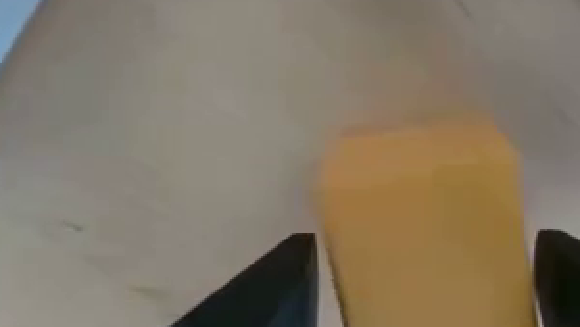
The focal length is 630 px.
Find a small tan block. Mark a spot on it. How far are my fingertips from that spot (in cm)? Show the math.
Where the fingertips would meet: at (429, 270), depth ≈ 10.9 cm
Small tan block: at (427, 235), depth ≈ 9.8 cm
Forward = object depth - fingertip depth = 9.8 - 10.9 = -1.1 cm
Right of the fingertips ≈ -0.1 cm
Down from the fingertips ≈ -0.7 cm
Straight-line distance = √(forward² + right² + down²) = √((-1.1)² + (-0.1)² + (-0.7)²) = 1.3 cm
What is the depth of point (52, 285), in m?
0.123
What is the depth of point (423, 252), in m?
0.098
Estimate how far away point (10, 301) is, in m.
0.123
